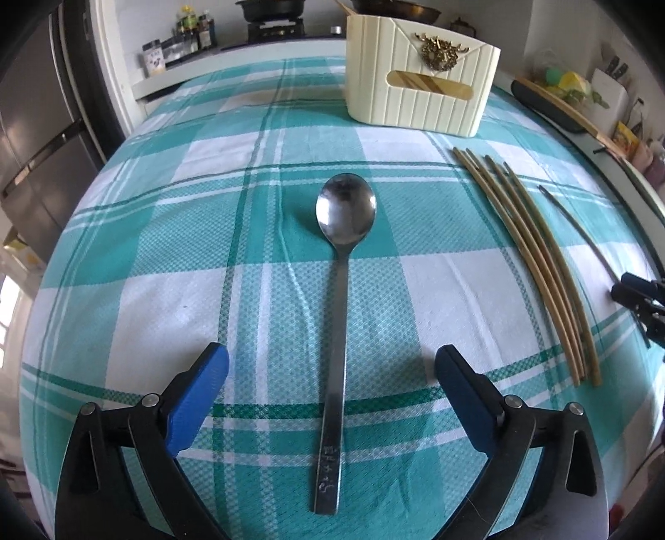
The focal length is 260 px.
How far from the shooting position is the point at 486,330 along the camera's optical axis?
0.120 meters

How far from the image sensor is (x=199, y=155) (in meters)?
0.214

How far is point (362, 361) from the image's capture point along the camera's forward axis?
0.113 meters

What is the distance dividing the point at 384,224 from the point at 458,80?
0.642 ft

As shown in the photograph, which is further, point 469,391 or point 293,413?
point 293,413

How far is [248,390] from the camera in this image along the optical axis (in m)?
0.104

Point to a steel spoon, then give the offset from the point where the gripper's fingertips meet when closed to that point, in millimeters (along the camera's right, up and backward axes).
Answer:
(340,266), offset (6, 40, -11)

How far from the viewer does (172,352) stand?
0.112 metres

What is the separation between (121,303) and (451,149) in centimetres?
31.6

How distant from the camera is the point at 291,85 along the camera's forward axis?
13.20 inches

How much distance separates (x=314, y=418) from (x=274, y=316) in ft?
0.175

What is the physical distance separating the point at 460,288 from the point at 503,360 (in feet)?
0.161

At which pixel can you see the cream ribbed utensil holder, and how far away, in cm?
[420, 79], 19.1 cm

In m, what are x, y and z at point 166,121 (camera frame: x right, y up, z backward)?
(-0.258, 0.242, -0.290)

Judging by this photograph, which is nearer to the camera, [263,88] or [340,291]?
[340,291]

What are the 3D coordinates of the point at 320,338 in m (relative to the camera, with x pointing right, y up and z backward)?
(-0.005, -0.030, -0.120)

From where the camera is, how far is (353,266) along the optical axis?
14.2 cm

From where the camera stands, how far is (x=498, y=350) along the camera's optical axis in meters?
0.113

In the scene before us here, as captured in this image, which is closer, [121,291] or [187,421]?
[187,421]
